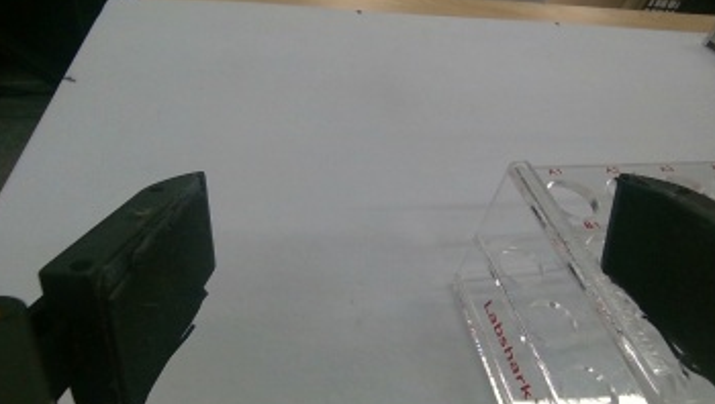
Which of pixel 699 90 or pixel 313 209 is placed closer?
pixel 313 209

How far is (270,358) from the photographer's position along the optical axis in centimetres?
16.7

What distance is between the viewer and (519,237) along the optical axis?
16.6 cm

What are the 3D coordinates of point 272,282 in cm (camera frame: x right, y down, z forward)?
(-3.6, 3.4, 18.9)

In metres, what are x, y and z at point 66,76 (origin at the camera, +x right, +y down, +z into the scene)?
(-0.177, -0.076, 0.267)

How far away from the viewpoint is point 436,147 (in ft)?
0.875

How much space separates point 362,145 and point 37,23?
4.133 ft

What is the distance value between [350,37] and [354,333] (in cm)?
25.1

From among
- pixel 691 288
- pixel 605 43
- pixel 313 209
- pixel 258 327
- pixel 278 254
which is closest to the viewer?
pixel 691 288

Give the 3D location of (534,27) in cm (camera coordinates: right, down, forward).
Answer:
(16.8, -16.6, 41.3)

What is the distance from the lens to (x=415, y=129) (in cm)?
27.7

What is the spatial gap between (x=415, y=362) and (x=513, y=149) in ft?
0.523

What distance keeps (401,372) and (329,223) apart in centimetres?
7.7

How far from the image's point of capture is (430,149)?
0.870 feet

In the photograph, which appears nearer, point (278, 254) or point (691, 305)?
point (691, 305)

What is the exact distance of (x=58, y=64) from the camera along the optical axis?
120.2 cm

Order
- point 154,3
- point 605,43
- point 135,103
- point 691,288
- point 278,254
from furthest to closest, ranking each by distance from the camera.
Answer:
point 605,43, point 154,3, point 135,103, point 278,254, point 691,288

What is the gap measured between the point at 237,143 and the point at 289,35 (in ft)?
0.436

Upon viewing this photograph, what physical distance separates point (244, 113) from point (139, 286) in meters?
0.211

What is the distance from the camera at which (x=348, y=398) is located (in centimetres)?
16.1

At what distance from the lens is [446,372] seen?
172mm

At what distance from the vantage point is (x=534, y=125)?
298mm
